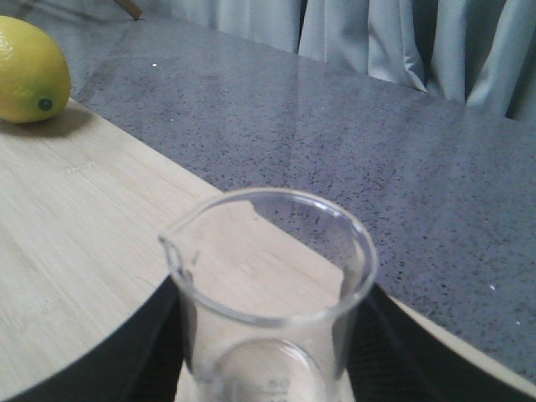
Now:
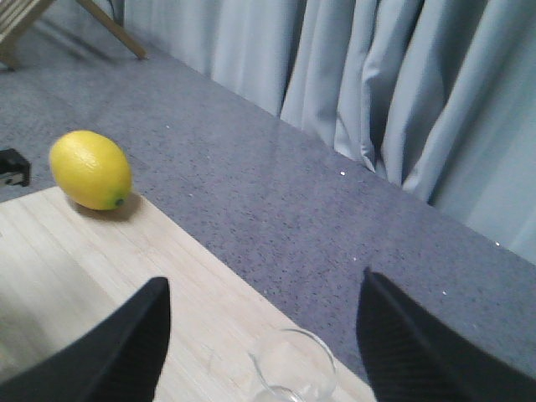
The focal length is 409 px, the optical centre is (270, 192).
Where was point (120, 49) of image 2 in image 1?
[114, 14]
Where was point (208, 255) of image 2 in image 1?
[177, 168]
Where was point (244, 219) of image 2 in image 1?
[242, 140]
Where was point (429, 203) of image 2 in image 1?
[508, 116]
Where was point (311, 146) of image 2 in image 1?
[337, 74]
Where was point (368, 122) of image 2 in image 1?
[409, 19]
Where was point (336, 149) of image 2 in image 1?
[371, 75]
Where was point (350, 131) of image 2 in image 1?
[387, 42]
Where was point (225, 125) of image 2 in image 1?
[227, 61]
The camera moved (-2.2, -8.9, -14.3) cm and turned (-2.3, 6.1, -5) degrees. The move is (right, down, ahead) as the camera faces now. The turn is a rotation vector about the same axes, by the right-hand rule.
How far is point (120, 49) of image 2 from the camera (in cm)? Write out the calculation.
Match in image 1: (114, 14)
Lens distortion: small
Corrected for the turn = (114, 14) rotated by (2.3, -6.1, 5) degrees = (76, -31)
Disparity in y = -31 - 49 = -80 px
Pixels from centre = -31 - 192 = -223 px
Depth = (focal length * move down - pixels from centre * move ahead) / disparity = (409 * (-8.9) - (-223) * (-14.3)) / (-80) = (-3640.1 - 3188.9) / (-80) = -6829 / (-80) = 85.4 cm
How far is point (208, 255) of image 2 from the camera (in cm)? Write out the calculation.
Match in image 1: (177, 168)
Lens distortion: small
Corrected for the turn = (177, 168) rotated by (2.3, -6.1, 5) degrees = (133, 140)
Disparity in y = 140 - 255 = -115 px
Pixels from centre = 140 - 192 = -52 px
Depth = (focal length * move down - pixels from centre * move ahead) / disparity = (409 * (-8.9) - (-52) * (-14.3)) / (-115) = (-3640.1 - 743.6) / (-115) = -4383.7 / (-115) = 38.1 cm
